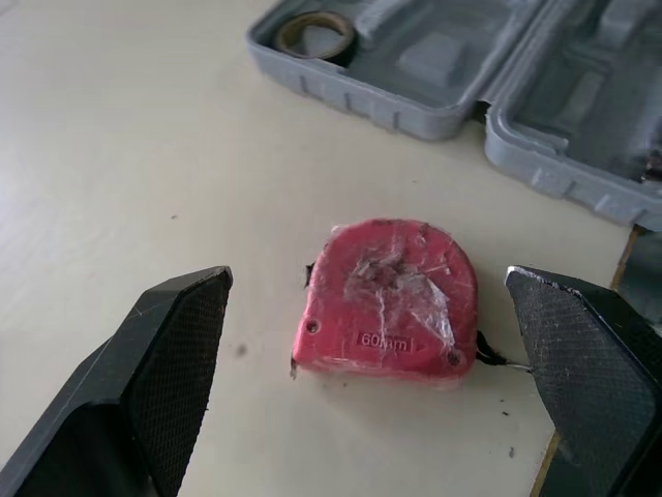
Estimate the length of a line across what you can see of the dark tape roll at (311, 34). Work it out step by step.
Physical size ~ 4.1 cm
Endpoints: (280, 28), (357, 43)
Apparent size = sqrt((357 - 280)**2 + (43 - 28)**2) = 78 px
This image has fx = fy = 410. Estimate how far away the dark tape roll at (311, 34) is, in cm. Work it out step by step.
Depth = focal length * physical size / apparent size = 410 * 4.1 / 78 = 21.6 cm
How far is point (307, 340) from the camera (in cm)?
12.8
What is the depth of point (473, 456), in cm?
12.4
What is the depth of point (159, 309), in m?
0.072
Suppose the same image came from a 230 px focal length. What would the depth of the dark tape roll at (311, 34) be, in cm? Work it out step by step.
Depth = focal length * physical size / apparent size = 230 * 4.1 / 78 = 12.1 cm
